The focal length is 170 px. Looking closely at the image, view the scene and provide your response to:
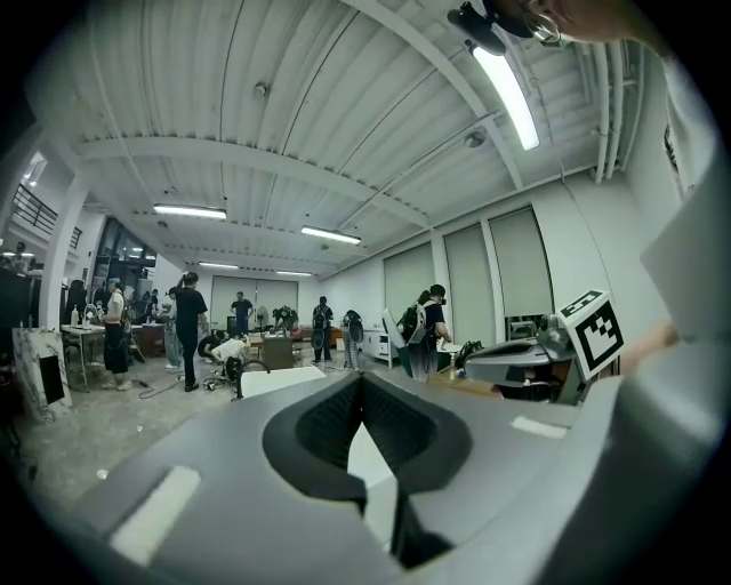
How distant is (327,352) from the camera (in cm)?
404.9

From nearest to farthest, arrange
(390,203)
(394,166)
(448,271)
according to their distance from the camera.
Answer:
(394,166) < (390,203) < (448,271)

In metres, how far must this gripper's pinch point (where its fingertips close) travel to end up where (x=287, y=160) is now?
2.393

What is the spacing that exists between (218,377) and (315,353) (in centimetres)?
218.9

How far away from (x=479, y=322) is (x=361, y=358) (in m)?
2.860

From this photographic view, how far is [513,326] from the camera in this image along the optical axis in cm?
224.7

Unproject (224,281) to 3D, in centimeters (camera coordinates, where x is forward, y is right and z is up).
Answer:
(472.9, -450.1, 26.9)

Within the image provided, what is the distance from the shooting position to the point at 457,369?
1618 millimetres

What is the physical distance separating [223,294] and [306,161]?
5.115 m

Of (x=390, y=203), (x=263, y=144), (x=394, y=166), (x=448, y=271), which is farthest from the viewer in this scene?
(x=448, y=271)

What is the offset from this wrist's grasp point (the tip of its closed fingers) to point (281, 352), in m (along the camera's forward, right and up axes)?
(2.529, -1.367, -0.998)

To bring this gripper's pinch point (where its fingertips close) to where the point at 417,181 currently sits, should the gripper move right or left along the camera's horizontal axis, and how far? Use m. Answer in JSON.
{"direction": "right", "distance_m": 0.787}

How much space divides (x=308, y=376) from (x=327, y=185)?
2.231 m

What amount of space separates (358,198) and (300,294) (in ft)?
12.960

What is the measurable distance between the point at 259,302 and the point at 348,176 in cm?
464.5

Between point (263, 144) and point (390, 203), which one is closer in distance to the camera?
point (263, 144)

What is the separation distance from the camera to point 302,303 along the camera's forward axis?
17.775 feet

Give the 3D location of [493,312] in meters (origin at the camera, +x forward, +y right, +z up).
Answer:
(2.447, 2.184, -0.377)

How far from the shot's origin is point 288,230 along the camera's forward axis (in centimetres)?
352.6

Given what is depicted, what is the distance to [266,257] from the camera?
192.84 inches

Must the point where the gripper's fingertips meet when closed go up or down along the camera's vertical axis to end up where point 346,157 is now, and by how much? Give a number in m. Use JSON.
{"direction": "up", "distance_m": 1.674}

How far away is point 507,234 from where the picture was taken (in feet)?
7.487

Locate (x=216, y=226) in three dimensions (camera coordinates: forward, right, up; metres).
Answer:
(2.814, -3.027, 1.310)

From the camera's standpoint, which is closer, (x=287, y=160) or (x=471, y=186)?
(x=287, y=160)

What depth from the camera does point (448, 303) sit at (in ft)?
9.996

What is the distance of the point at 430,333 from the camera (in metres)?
1.705

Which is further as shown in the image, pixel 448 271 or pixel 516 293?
pixel 448 271
